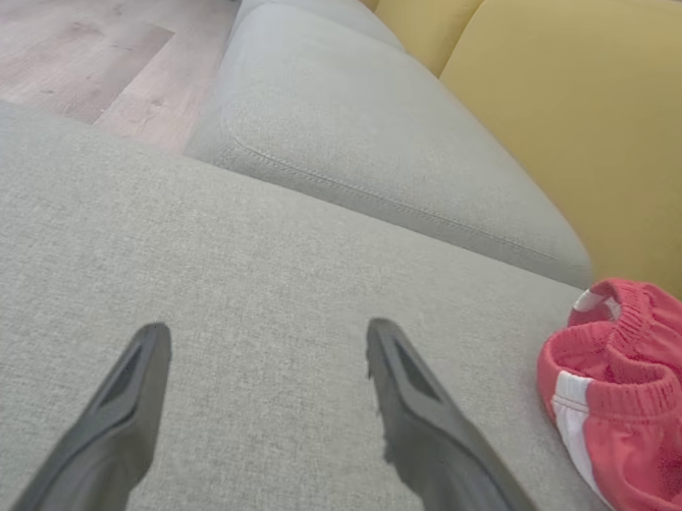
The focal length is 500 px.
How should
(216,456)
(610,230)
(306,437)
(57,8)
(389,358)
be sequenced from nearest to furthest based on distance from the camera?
(389,358)
(216,456)
(306,437)
(610,230)
(57,8)

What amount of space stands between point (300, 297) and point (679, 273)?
0.590 metres

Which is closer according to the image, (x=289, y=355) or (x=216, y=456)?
(x=216, y=456)

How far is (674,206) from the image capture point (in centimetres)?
69.9

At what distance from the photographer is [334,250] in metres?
0.347

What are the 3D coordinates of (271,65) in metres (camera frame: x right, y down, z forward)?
(-0.110, -0.297, 0.795)

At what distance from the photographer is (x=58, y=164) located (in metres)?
0.304

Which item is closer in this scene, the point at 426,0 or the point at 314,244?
the point at 314,244

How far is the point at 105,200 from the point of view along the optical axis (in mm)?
289

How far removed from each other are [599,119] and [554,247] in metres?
0.318

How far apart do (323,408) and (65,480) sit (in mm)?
166

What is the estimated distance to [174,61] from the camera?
1791mm

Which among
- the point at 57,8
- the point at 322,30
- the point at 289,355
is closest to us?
the point at 289,355

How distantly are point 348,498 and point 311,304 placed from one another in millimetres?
114

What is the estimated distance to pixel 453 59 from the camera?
60.21 inches

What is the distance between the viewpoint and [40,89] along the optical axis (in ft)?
3.921

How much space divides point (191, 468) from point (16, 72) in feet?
4.674

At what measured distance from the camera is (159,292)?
23.7cm

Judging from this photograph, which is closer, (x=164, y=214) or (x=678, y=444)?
(x=678, y=444)

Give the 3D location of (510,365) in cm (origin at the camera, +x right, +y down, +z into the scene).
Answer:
(9.9, 6.6, 31.0)

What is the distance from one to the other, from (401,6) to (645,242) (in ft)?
5.750

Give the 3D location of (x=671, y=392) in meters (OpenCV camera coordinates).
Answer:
(0.147, 0.062, 0.239)

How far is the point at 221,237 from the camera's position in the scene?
0.989 ft
